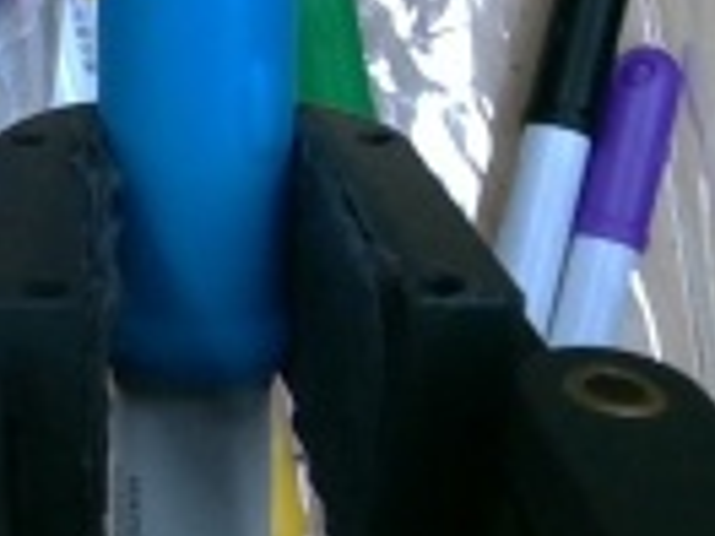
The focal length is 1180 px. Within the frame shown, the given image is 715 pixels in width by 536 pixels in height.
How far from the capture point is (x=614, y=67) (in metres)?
0.283

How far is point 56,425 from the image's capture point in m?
0.071

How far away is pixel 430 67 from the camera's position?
0.920 ft

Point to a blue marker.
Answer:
[197,105]

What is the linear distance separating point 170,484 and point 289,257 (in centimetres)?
2.0

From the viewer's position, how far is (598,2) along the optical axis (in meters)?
0.275

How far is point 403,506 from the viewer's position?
0.079m

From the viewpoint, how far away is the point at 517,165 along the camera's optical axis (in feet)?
0.906

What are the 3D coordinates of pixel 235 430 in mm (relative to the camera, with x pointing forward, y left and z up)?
(96, 10, -13)

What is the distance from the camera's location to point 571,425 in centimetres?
7.1

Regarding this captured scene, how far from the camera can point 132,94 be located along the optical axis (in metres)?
0.093

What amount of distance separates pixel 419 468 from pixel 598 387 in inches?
0.47

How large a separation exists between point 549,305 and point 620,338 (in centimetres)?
2.7

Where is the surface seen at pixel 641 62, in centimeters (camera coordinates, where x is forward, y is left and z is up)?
(28.1, -6.2, 4.7)
